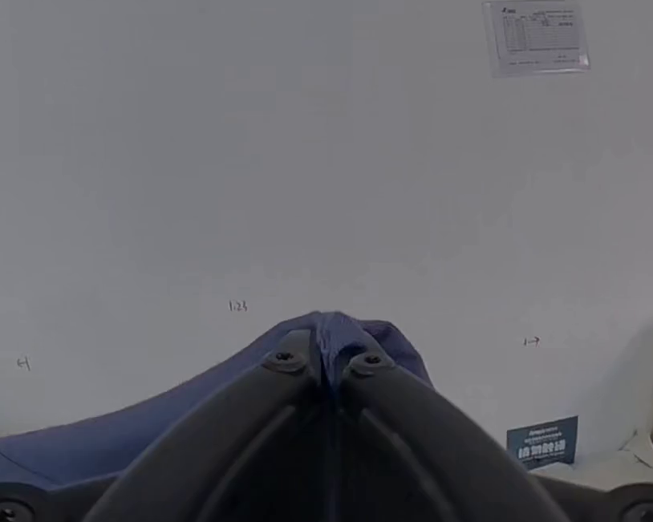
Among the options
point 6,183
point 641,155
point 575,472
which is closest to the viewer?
point 641,155

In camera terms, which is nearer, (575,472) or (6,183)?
(575,472)

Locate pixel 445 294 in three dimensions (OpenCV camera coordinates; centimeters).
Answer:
(24.0, 7.5, 91.7)

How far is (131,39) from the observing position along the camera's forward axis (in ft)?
2.830

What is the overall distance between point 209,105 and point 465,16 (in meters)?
0.563

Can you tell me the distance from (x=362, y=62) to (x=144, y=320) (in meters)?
0.736

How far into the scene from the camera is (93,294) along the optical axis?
993mm

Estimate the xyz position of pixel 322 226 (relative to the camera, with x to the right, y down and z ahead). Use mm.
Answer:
(-9, -68, 910)

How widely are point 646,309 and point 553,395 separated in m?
0.288

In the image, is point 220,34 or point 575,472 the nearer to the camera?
point 220,34

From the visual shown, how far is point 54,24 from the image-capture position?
34.22 inches

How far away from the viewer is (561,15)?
77.4 cm

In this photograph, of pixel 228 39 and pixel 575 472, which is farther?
pixel 575 472

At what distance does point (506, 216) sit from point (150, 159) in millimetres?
754

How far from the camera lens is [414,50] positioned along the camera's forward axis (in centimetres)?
82.0

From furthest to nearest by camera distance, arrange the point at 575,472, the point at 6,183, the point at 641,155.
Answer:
1. the point at 6,183
2. the point at 575,472
3. the point at 641,155

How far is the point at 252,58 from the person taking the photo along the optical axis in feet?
2.792

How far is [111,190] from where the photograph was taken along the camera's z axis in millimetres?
938

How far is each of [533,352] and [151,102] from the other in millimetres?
985

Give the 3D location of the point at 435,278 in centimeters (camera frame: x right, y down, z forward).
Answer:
(21.8, 4.1, 91.2)

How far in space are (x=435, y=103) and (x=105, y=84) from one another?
0.725 m

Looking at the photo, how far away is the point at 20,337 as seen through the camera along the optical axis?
41.26 inches

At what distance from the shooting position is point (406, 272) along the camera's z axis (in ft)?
2.999
